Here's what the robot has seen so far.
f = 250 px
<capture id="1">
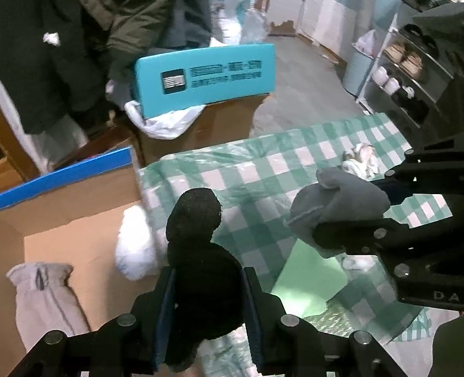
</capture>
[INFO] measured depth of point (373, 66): 1038 millimeters
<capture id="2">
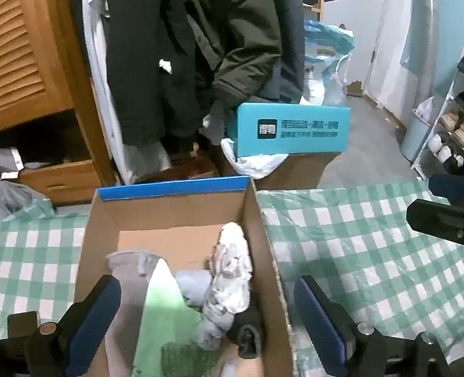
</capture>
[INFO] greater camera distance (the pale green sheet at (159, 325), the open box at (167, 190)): the open box
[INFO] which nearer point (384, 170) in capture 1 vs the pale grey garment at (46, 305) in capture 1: the pale grey garment at (46, 305) in capture 1
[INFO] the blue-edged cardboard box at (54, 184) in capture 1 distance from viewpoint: 232 millimeters
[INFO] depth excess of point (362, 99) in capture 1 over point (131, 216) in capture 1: 952 millimeters
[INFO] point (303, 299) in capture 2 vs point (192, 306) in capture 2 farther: point (192, 306) in capture 2
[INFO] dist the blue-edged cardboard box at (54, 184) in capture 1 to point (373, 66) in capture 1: 1416 millimeters
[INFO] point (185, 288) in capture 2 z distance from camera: 295 millimeters
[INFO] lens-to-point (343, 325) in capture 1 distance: 267 millimeters
